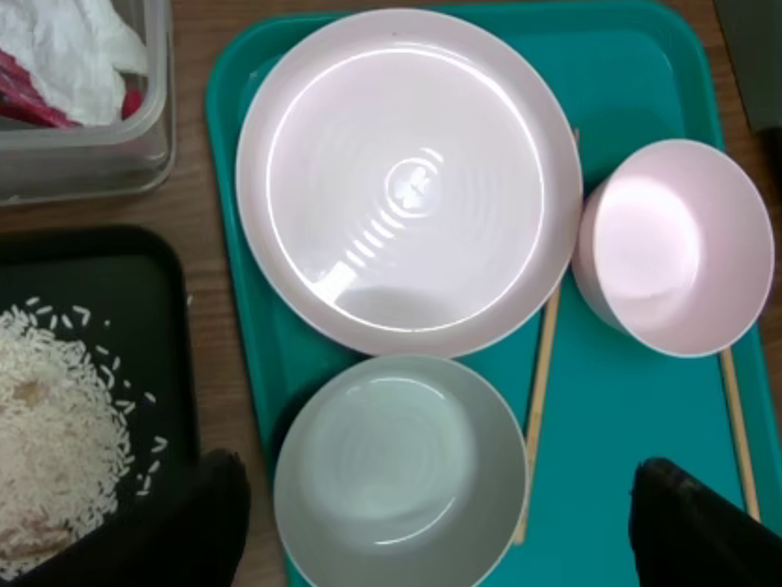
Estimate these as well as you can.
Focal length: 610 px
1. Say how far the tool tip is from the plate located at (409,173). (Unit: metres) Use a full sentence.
Distance from the claw tips to the plate located at (409,173) is estimated at 0.256 metres.
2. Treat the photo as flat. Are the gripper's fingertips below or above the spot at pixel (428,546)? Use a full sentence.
The gripper's fingertips appear above the spot at pixel (428,546) in the photo.
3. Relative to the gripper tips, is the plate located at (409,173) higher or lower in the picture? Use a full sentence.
The plate located at (409,173) is higher in the picture.
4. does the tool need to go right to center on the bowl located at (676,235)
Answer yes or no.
yes
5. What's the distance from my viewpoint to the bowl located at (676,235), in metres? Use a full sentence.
In this image, the depth of the bowl located at (676,235) is roughly 0.379 metres.
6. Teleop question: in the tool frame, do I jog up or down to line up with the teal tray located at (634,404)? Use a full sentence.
In gripper coordinates, pointing straight at the teal tray located at (634,404) requires the gripper to move down.
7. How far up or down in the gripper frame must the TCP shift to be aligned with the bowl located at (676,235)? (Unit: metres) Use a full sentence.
The up/down move of the end effector in its own frame that lines it up with the bowl located at (676,235) is 0.078 metres down.
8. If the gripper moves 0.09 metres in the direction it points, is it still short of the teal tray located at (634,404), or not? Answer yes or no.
yes
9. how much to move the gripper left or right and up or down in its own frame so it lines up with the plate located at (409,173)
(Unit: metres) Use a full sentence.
The sideways and vertical offset from the gripper's axis to the plate located at (409,173) is 0.018 metres to the left and 0.030 metres down.
